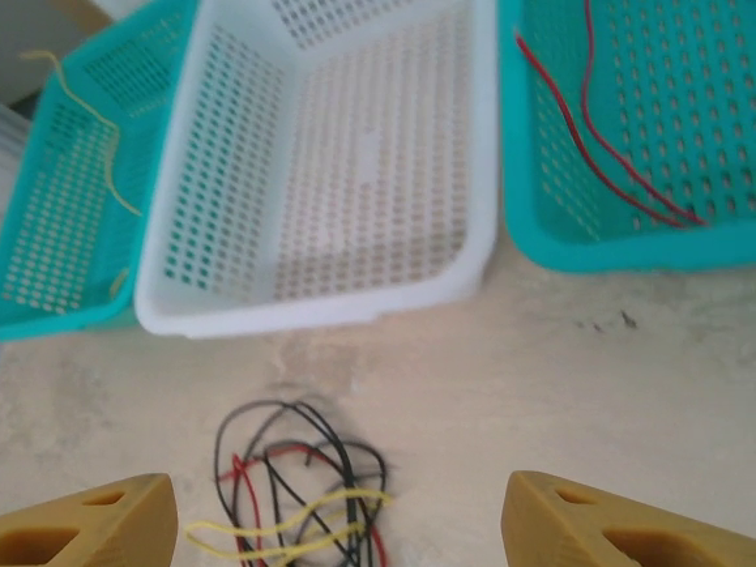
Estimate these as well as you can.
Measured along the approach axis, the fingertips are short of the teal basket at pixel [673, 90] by 27.5 centimeters.
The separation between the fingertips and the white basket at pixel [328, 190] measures 37.5 centimeters.
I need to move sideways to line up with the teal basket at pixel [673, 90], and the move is 20.4 centimeters right.
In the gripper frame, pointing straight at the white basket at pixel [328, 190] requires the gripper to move down.
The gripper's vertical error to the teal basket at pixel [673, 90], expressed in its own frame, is 5.2 centimeters up.
